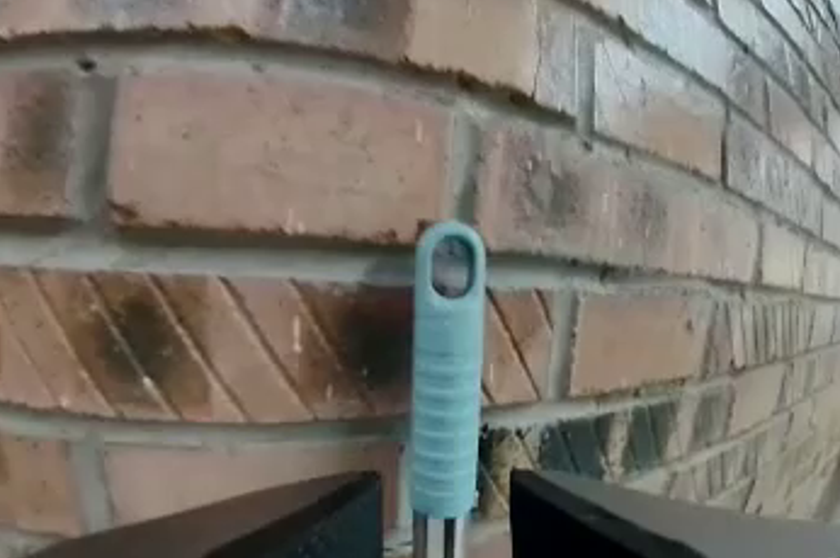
Let me know whether the teal grip at (450, 326) exceeds 9 millimeters in width. Answer yes or no.
Answer: yes
Estimate depth: the teal grip at (450, 326).
Answer: Maybe 116 millimeters.
